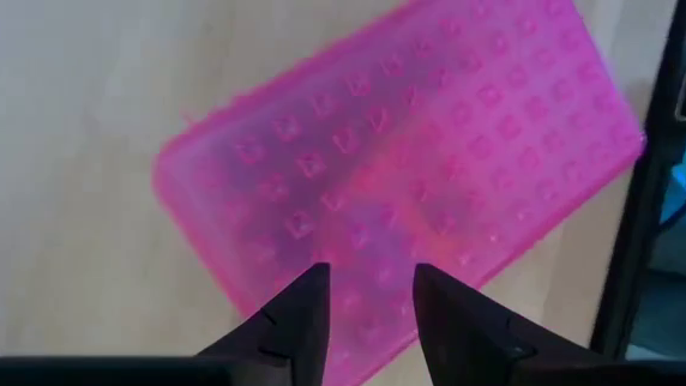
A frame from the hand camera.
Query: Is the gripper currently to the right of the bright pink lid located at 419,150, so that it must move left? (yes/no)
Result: No
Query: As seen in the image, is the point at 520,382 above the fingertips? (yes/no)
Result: No.
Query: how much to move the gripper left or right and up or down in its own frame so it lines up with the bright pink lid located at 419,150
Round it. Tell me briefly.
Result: Go 2 cm to the right and 3 cm up.
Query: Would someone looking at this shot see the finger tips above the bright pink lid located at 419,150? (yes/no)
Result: No.
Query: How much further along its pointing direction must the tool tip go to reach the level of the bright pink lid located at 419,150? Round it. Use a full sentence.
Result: The gripper's remaining advance to be level with the bright pink lid located at 419,150 is 6 cm.
